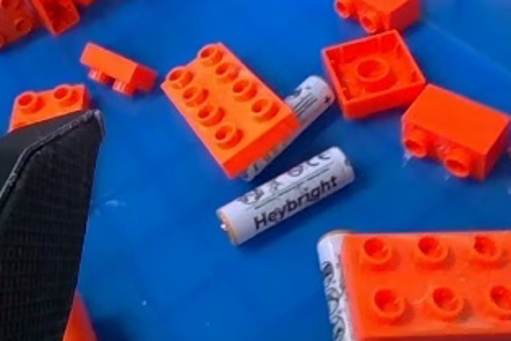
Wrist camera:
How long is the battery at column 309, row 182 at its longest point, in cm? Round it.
approximately 5 centimetres
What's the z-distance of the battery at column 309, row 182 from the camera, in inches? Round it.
approximately 8 inches
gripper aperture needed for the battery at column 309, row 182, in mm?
approximately 13 millimetres
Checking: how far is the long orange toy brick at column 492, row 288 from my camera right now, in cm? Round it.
approximately 17 centimetres
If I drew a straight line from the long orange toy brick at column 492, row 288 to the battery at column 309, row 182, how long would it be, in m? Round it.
approximately 0.07 metres
